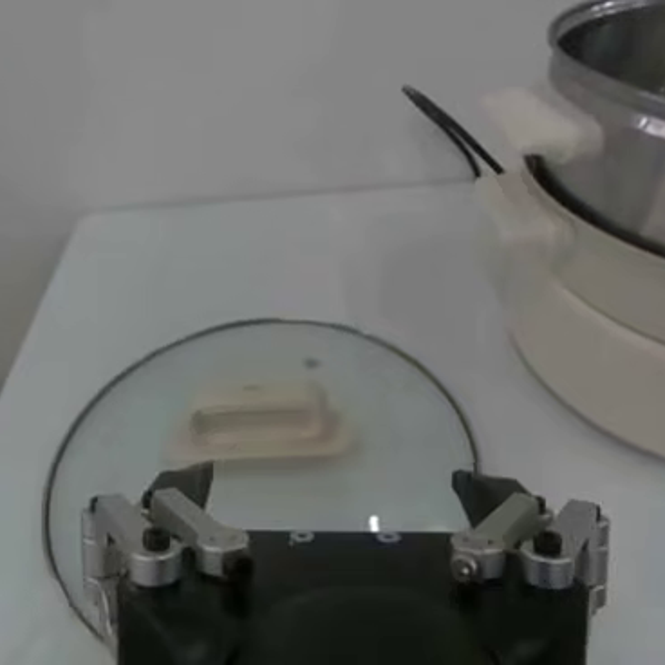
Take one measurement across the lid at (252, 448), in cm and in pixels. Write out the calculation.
True size ~ 28.2 cm
Edges: (46, 498), (452, 401)
Apparent size = sqrt((452 - 46)**2 + (498 - 401)**2) = 417 px
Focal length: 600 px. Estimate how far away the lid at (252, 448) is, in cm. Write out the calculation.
Distance = focal length * true size / apparent size = 600 * 28.2 / 417 = 40.6 cm
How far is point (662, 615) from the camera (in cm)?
31.3
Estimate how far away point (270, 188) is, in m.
0.660
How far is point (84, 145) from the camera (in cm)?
61.0
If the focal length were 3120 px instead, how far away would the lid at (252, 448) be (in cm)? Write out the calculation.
Distance = focal length * true size / apparent size = 3120 * 28.2 / 417 = 211.0 cm
